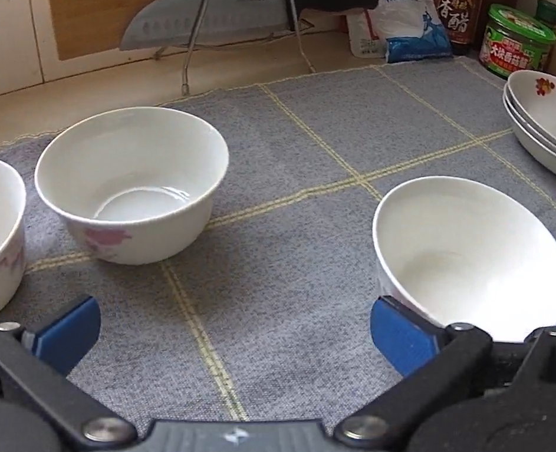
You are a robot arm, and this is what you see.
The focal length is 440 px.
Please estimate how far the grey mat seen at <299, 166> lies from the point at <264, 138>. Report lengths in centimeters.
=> approx. 4.2 cm
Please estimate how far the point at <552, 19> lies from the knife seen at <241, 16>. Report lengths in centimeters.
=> approx. 47.3 cm
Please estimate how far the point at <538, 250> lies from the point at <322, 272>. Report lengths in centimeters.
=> approx. 12.9 cm
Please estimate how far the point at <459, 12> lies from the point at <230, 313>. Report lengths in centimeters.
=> approx. 51.9 cm
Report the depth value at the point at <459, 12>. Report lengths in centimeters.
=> approx. 51.5 cm
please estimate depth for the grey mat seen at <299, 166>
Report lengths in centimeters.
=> approx. 32.9 cm
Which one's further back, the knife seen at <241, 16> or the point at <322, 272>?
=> the knife seen at <241, 16>
